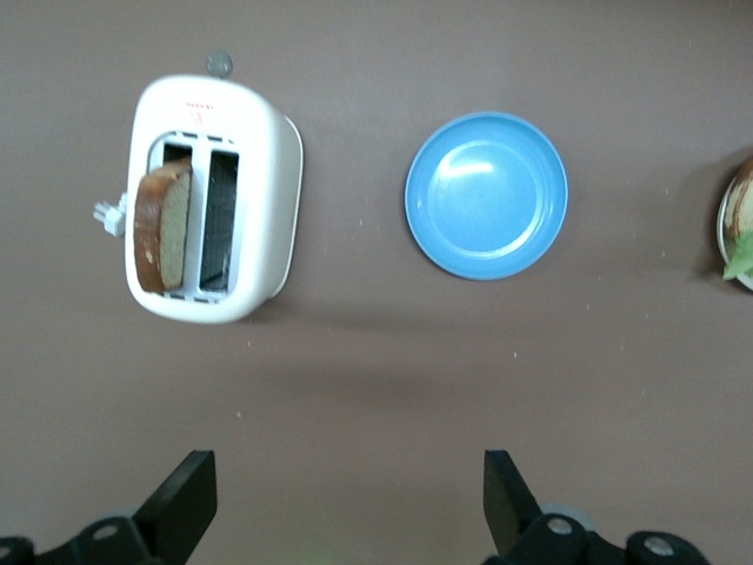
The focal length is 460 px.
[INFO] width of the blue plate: 0.197 meters
